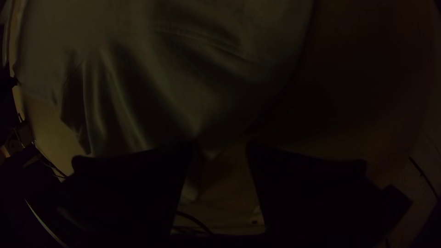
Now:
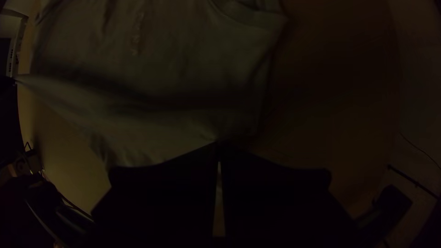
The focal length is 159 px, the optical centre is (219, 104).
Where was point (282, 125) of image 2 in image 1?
[341, 37]
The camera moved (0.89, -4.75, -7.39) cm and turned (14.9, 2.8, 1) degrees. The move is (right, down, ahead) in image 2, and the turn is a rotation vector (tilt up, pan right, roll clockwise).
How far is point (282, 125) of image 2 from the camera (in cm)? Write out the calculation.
Same point in image 1: (341, 37)
Lens distortion: too large to triangulate
Depth by eye ≈ 16.3 cm
